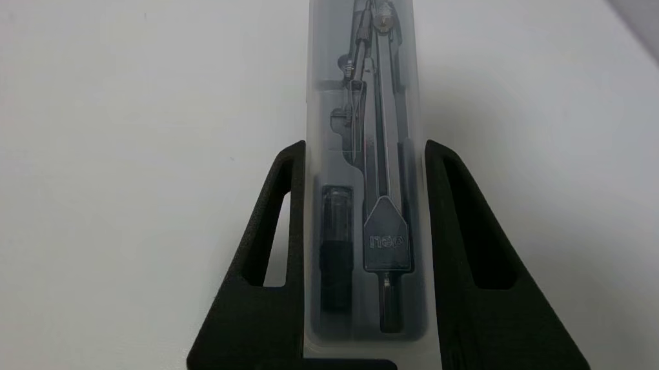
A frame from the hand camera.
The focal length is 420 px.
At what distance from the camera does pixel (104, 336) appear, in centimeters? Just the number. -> 13.4
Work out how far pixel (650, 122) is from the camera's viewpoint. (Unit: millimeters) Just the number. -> 187
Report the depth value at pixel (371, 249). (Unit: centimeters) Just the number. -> 10.8
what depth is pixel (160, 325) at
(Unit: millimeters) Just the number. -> 136
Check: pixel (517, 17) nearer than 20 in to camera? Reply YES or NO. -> YES
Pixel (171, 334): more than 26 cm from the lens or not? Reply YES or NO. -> NO
